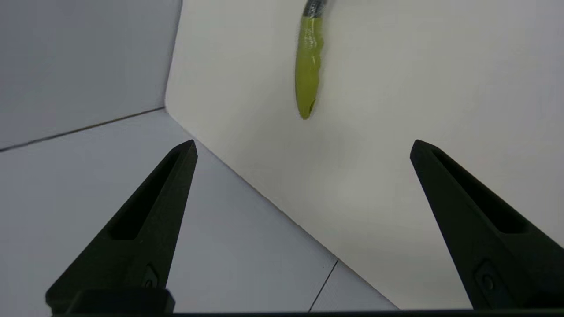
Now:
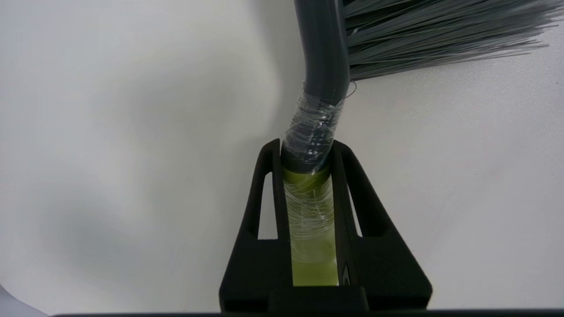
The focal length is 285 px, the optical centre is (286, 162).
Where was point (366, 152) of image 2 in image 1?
[344, 24]
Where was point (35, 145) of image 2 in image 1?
[200, 26]
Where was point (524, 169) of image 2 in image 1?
[410, 30]
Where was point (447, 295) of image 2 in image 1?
[379, 108]
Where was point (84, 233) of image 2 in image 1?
[211, 78]
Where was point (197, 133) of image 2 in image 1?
[274, 16]
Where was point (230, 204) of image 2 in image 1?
[283, 56]
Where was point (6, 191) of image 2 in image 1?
[180, 54]
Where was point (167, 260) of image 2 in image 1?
[248, 93]
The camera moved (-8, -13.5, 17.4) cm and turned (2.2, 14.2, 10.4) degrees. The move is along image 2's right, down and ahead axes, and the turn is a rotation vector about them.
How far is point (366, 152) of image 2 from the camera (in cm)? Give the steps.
Same point in image 1: (344, 24)
Lens distortion: small
With the camera's turn undone = (344, 24) rotated by (-2.2, -14.2, -10.4) degrees = (248, 37)
Shift in x = 248 - 366 = -118 px
Pixels from centre = 248 - 286 = -38 px
Depth = (focal length * move right - pixels from centre * move ahead) / shift = (285 * (-8) - (-38) * 17.4) / (-118) = (-2280 - (-661.2)) / (-118) = -1618.8 / (-118) = 13.7 cm
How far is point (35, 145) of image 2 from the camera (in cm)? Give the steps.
Same point in image 1: (200, 26)
Lens distortion: small
With the camera's turn undone = (200, 26) rotated by (-2.2, -14.2, -10.4) degrees = (91, 49)
Shift in y = 49 - 145 = -96 px
Pixels from centre = 49 - 162 = -113 px
Depth = (focal length * move down - pixels from centre * move ahead) / shift = (285 * (-13.5) - (-113) * 17.4) / (-96) = (-3847.5 - (-1966.2)) / (-96) = -1881.3 / (-96) = 19.6 cm
